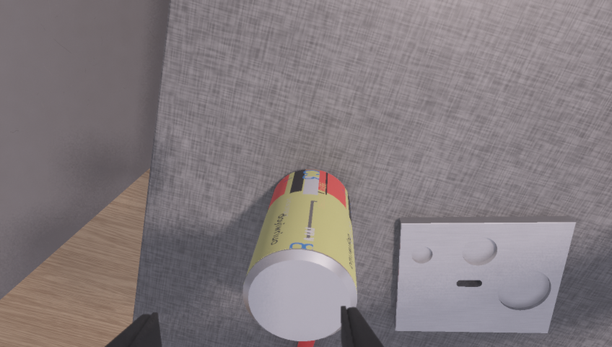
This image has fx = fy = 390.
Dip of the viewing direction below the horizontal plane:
66°
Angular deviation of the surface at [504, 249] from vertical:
90°
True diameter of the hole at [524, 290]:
0.044 meters
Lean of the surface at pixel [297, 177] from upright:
0°
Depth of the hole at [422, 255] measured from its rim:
0.004 meters
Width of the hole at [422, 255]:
0.017 meters
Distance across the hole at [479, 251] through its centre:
0.028 meters
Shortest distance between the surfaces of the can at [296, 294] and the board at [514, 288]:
0.043 meters
